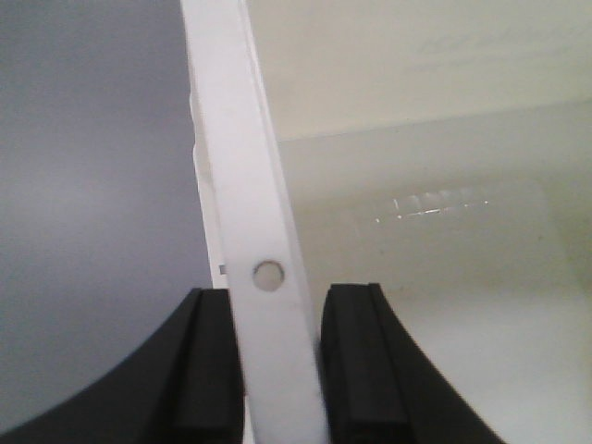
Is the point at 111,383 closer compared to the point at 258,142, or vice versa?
the point at 111,383

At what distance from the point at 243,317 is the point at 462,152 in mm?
319

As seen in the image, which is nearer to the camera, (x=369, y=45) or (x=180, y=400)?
(x=180, y=400)

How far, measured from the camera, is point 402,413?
7.1cm

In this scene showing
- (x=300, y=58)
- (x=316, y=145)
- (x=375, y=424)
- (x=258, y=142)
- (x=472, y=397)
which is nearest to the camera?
(x=375, y=424)

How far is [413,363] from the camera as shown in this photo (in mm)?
84

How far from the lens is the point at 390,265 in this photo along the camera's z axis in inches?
12.82

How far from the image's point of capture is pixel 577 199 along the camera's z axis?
0.368 metres

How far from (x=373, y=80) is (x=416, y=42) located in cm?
4.0

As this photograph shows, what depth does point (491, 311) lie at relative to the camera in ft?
1.064

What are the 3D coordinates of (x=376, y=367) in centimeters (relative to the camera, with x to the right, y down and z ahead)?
(1.7, 2.9, 8.1)

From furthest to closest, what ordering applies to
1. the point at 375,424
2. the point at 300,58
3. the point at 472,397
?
the point at 472,397
the point at 300,58
the point at 375,424

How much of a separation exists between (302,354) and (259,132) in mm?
47

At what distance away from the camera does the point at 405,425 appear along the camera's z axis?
69 mm

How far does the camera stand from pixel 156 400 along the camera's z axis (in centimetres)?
7.1

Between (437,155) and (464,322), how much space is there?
0.414 feet

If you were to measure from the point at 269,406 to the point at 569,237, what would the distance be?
1.168 feet

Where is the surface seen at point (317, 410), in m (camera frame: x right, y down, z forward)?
(0.006, 0.038, 0.084)

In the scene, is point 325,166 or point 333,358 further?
point 325,166

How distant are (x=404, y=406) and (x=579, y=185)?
37.1 cm

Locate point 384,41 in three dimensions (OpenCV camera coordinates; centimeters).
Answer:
(5.6, -9.0, 25.4)

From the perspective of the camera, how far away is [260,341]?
0.086 m

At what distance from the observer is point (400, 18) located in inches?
9.32
